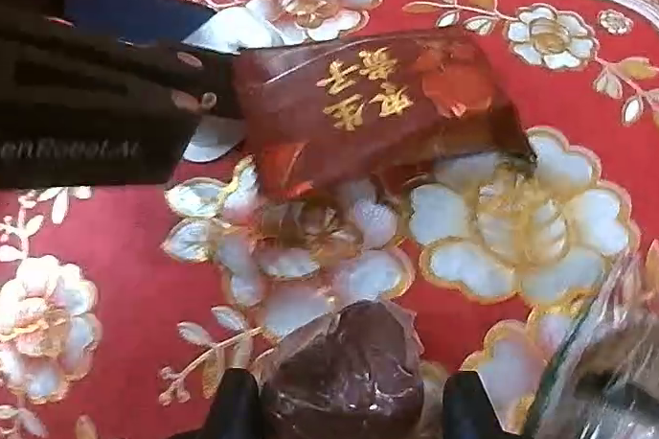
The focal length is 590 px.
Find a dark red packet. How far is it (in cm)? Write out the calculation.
Location: (331, 112)
Endpoints: (247, 127), (501, 87)
Span in the image = √((501 - 247)² + (127 - 87)²) = 257 px
Actual span ≈ 6.8 cm
Distance from the camera = focal length × actual span / span in the image = 590 × 6.8 / 257 = 15.6 cm
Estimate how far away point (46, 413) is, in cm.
16.2
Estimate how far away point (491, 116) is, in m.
0.15
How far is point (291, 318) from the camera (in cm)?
15.8
